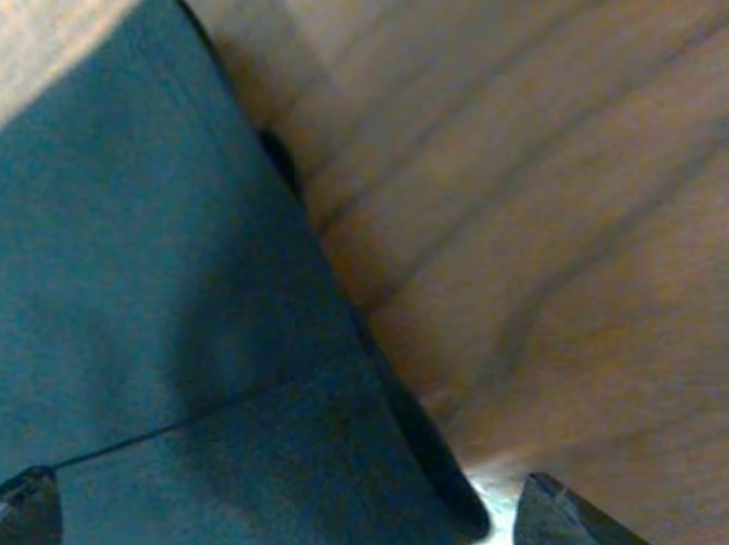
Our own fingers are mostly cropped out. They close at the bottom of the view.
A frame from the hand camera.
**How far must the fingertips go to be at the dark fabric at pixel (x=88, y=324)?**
approximately 77 mm

